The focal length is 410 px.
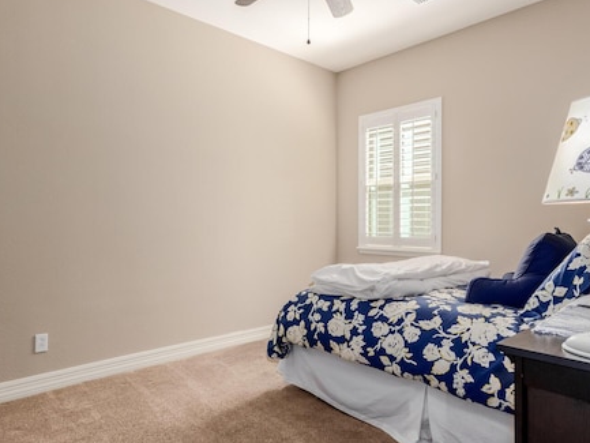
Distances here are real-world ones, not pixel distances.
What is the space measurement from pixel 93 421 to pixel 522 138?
3.71m

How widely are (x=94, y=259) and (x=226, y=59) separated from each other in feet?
6.94

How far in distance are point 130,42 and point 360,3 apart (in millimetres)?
1820

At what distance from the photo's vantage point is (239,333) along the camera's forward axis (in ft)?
12.3

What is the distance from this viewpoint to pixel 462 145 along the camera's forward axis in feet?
12.6

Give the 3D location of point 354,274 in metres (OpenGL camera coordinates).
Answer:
(0.34, -0.31, -2.47)

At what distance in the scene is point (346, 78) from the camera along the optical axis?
4681 millimetres

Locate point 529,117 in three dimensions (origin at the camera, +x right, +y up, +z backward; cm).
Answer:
(183, 82, -350)

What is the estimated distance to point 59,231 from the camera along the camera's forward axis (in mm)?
2622

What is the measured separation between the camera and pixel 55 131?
8.54ft

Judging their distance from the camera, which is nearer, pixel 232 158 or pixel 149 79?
pixel 149 79

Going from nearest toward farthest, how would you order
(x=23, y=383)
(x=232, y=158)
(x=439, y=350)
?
(x=439, y=350) → (x=23, y=383) → (x=232, y=158)

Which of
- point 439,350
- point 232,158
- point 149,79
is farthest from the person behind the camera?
point 232,158

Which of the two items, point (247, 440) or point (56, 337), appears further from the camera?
point (56, 337)

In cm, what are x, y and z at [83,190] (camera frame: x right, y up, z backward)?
(-151, 22, -274)

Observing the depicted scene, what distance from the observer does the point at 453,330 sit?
2.02 m

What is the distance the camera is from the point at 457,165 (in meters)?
3.89

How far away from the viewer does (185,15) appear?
3.32 m

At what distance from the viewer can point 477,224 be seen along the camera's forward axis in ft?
12.4

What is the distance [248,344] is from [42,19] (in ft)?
9.97

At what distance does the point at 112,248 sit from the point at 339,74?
3.23 m

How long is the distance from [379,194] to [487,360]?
2.67m

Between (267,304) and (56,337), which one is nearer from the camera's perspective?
(56,337)
